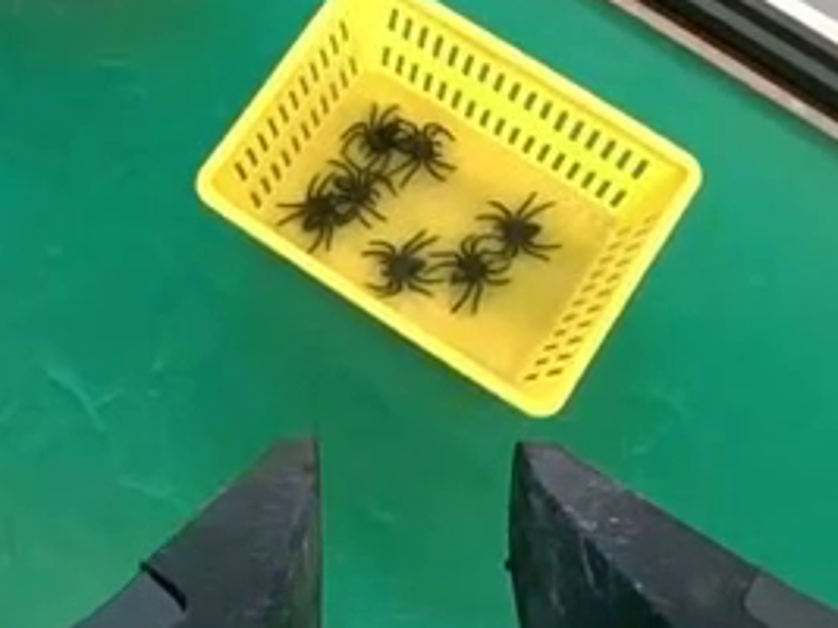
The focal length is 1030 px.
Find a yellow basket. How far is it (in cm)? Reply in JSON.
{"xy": [450, 180], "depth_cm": 42.5}
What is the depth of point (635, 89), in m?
0.442
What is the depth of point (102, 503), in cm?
40.0
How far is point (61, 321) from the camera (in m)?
0.417
